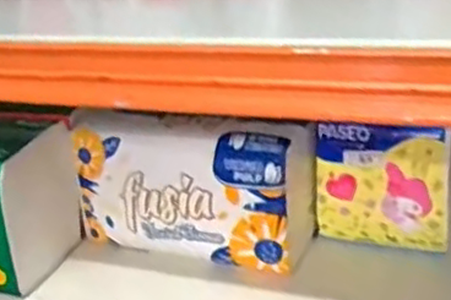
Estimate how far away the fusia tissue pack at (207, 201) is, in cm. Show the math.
Opposite edges: (78, 182), (315, 198)
Physical size: about 18.1 cm
Size in pixels = sqrt((315 - 78)^2 + (198 - 182)^2) = 238 px
Focal length: about 720 px
Depth = focal length * physical size / size in pixels = 720 * 18.1 / 238 = 54.8 cm
